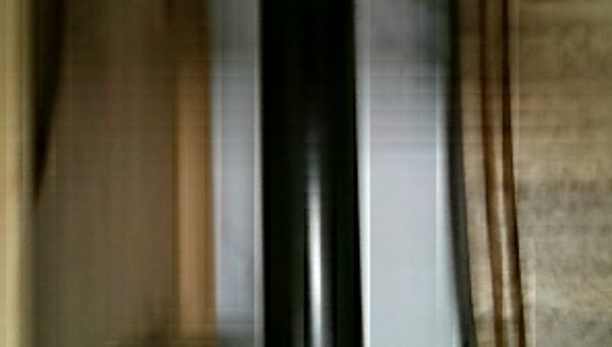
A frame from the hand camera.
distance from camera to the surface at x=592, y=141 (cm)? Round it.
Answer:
About 20 cm.
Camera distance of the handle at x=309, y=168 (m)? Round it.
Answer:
About 0.13 m.
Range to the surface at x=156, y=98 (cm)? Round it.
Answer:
About 17 cm.
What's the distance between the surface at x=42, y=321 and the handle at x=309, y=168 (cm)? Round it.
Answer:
About 6 cm.
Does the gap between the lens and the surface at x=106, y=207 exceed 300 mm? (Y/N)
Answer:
N.
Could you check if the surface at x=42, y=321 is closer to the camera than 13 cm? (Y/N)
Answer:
Y.
